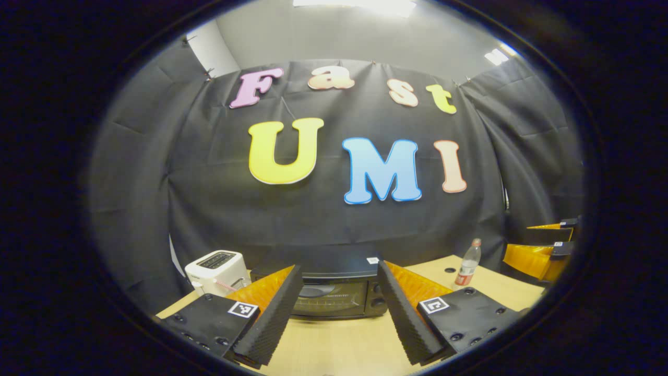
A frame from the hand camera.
(1) I need the actual distance from the black electric oven near column 334, row 292 to the white toaster near column 216, row 270, not the on-screen one. Use centimetres.
Solution: around 33.7 cm
(2) What is the depth value of the spot at column 272, row 305 (centimetres)?
Solution: around 7.3 cm
(3) How far away from the viewer does the white toaster near column 216, row 270 sit (centimetres)?
Solution: around 33.8 cm
